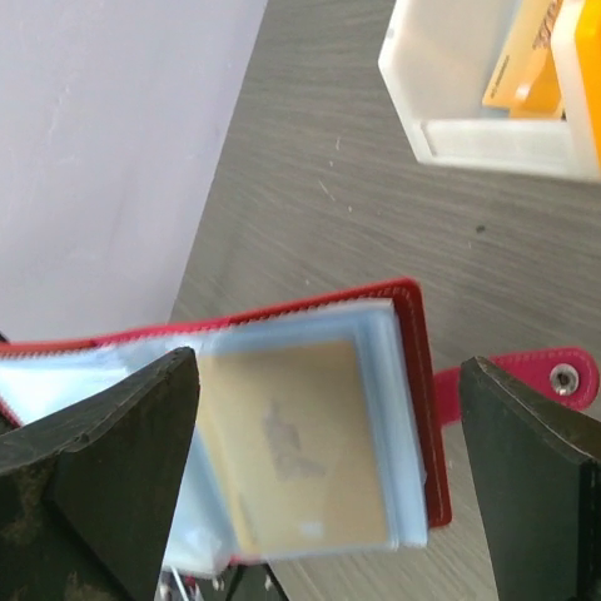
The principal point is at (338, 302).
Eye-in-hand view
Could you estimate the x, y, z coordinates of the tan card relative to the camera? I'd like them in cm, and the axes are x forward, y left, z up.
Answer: [17.2, 1.7, -4.1]
